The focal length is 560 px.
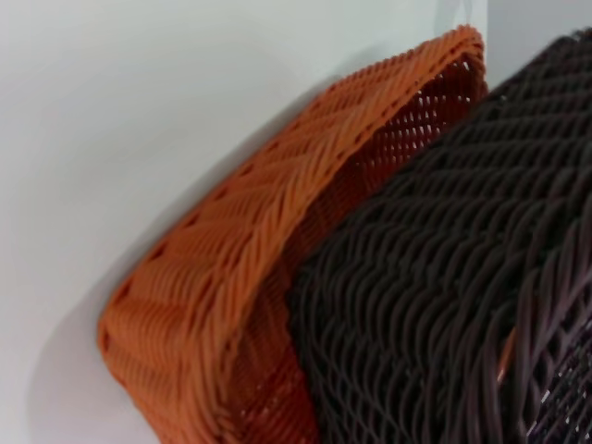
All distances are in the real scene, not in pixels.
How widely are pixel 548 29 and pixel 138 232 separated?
22.62 inches

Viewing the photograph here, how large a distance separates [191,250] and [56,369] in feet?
0.249

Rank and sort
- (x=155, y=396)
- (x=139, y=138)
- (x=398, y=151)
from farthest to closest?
(x=398, y=151) → (x=139, y=138) → (x=155, y=396)

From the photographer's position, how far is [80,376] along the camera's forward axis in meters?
0.244

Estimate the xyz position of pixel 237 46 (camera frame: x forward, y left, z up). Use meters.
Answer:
(0.293, 0.034, 0.092)

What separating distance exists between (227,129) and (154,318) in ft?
0.413

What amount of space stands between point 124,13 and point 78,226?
0.295 feet

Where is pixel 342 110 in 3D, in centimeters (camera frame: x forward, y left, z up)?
(29.0, -2.1, 5.8)

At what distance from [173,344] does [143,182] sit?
96 millimetres

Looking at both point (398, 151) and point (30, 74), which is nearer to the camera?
point (30, 74)

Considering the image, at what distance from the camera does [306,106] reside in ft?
1.122

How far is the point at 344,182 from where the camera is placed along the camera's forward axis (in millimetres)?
388

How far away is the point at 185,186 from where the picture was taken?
0.278 m

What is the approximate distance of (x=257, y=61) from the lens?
0.308 m

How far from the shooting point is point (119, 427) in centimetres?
26.7

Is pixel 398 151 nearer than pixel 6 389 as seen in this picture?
No

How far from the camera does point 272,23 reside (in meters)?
0.313

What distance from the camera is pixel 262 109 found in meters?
0.318

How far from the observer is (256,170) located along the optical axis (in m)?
0.276

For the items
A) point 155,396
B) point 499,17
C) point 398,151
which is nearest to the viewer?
point 155,396

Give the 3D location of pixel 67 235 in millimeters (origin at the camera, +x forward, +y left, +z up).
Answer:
(229, 95, -5)

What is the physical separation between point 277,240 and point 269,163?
87 mm

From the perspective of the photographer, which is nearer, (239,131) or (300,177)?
(300,177)
